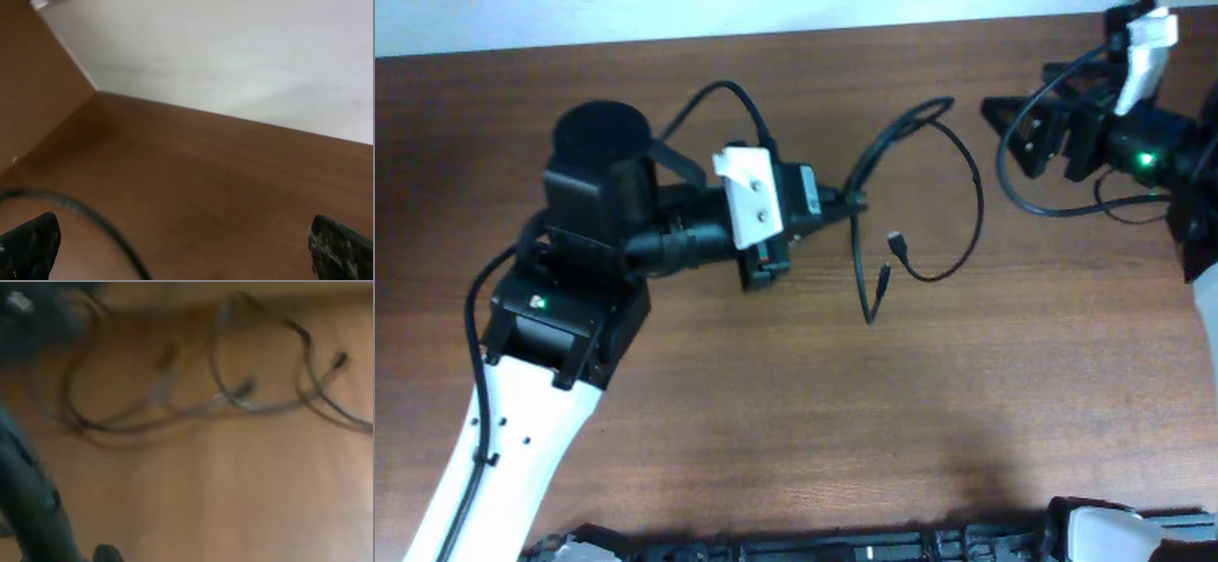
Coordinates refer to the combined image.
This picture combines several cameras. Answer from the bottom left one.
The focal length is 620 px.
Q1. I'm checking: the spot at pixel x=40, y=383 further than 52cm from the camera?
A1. Yes

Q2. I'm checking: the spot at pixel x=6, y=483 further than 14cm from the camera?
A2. No

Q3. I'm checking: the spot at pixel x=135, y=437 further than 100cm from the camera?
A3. No

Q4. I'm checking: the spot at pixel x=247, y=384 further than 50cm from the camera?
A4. Yes

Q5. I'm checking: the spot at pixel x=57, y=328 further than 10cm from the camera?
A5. Yes

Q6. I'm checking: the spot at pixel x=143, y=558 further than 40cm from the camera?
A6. Yes

